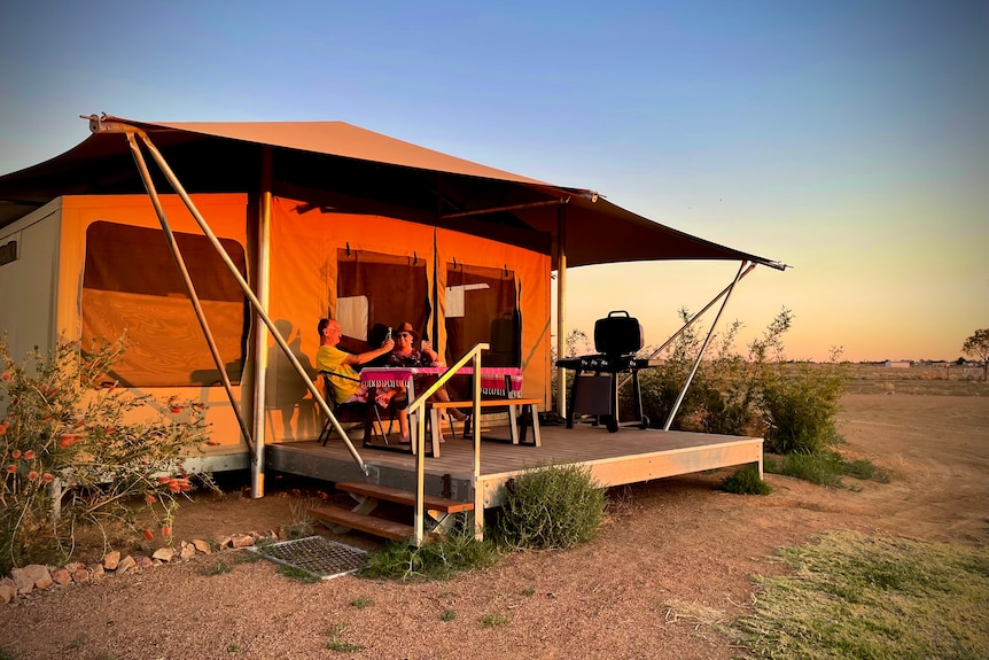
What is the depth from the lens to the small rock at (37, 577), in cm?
321.5
